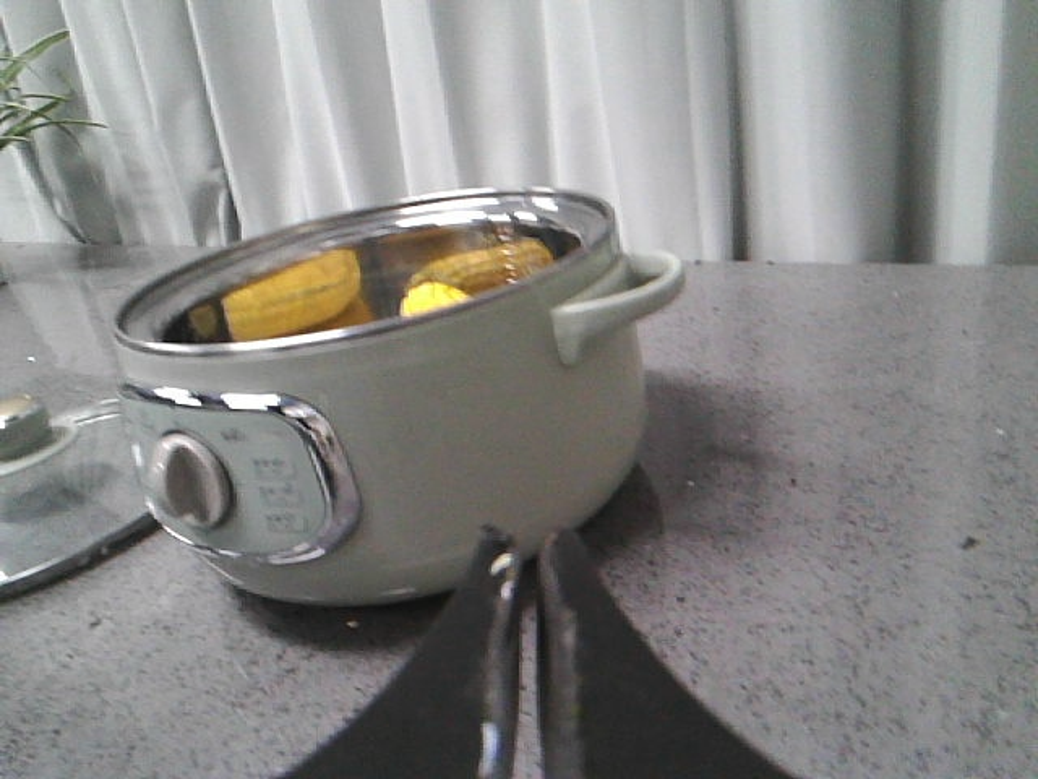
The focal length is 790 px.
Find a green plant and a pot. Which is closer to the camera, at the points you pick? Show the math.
Green plant: at (33, 98), depth ~ 120.3 cm
Pot: at (407, 391), depth ~ 29.1 cm
Compare the depths: 29.1 < 120.3
Closer to the camera: pot
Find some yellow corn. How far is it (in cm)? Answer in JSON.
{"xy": [294, 292], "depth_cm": 46.1}
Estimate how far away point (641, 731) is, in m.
0.07
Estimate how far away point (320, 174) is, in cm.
93.8
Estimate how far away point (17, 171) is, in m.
1.31
